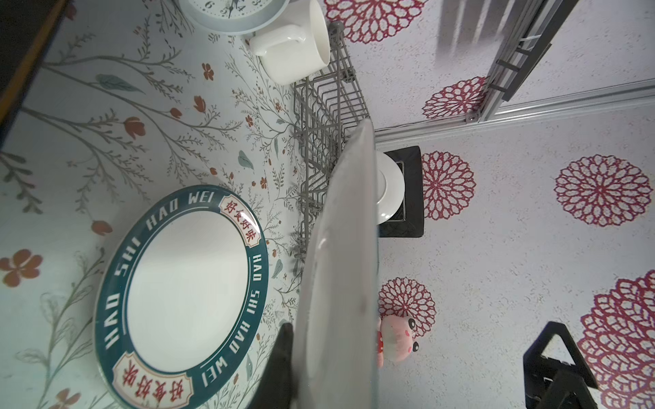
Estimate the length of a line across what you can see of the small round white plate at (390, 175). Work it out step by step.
Physical span ≈ 13.2 cm
Opposite edges: (390, 157), (391, 217)
Span in pixels = sqrt((391 - 390)^2 + (217 - 157)^2) = 60 px
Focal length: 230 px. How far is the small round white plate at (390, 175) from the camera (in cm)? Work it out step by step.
Depth = focal length * physical span / span in pixels = 230 * 13.2 / 60 = 50.6 cm
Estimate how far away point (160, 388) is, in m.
0.166
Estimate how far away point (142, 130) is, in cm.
17.3
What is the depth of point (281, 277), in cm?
33.9
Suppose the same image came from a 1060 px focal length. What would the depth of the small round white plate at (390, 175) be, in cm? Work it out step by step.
Depth = focal length * physical span / span in pixels = 1060 * 13.2 / 60 = 233.2 cm
